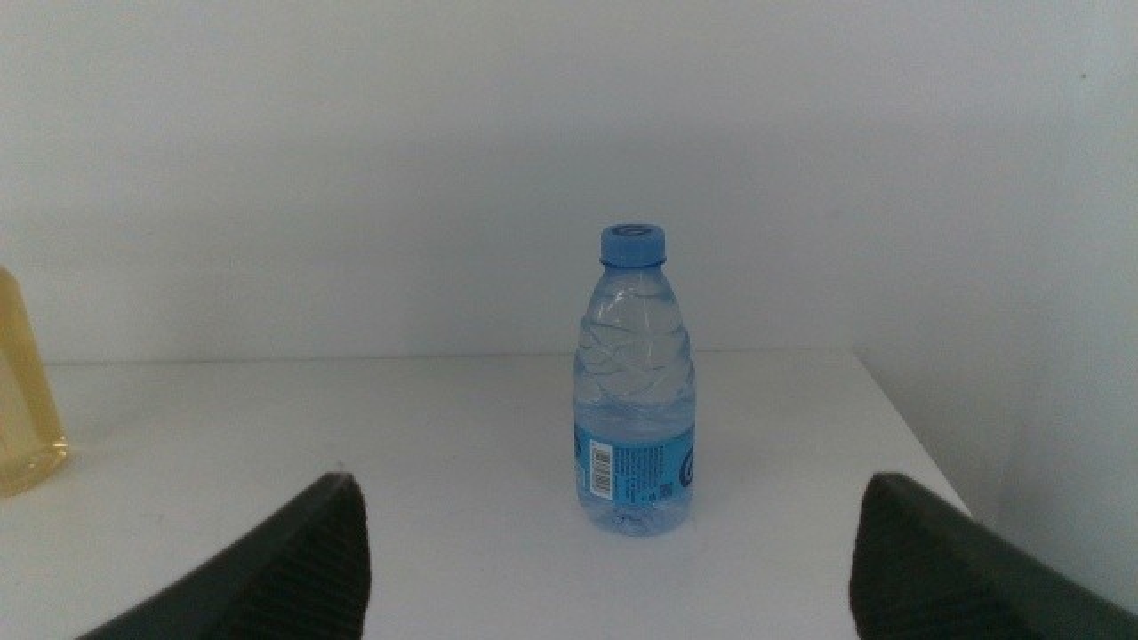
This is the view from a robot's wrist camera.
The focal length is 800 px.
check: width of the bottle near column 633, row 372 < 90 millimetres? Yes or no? yes
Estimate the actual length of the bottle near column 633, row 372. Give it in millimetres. 161 millimetres
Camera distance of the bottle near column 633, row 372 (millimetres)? 394 millimetres
